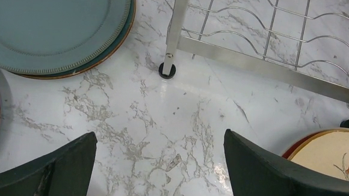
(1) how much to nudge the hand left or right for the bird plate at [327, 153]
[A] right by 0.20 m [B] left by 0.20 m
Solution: A
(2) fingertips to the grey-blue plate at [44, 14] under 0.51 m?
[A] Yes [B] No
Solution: A
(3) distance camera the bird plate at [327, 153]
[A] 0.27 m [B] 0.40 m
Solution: A
